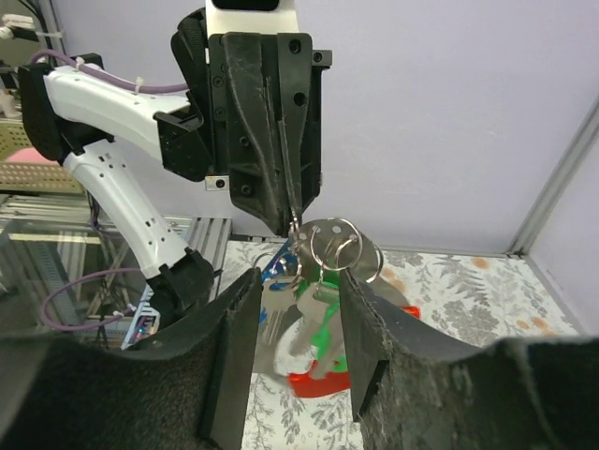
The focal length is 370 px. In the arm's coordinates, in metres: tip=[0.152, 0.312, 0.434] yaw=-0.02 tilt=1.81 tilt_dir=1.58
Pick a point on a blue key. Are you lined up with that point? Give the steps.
Blue key: at (279, 270)
Where the gripper would land if lowered straight down: below the image
Error right in the image ≈ -0.009 m
Error up in the image ≈ 0.016 m
Image right, in the arm's axes = (cos(yaw), sin(yaw)) = (cos(-0.02), sin(-0.02)) = (1.000, -0.020)
Image up, in the arm's axes = (-sin(yaw), cos(yaw)) = (0.020, 1.000)
Move = error right × image right + error up × image up = -0.009 × (1.000, -0.020) + 0.016 × (0.020, 1.000) = (-0.009, 0.016) m
Goal = tip + move = (0.152, 0.312) + (-0.009, 0.016) = (0.143, 0.328) m
Length of the move = √((-0.009)² + 0.016²) = 0.018 m
Lined up (within 0.02 m)? 0.018 < 0.02, so yes
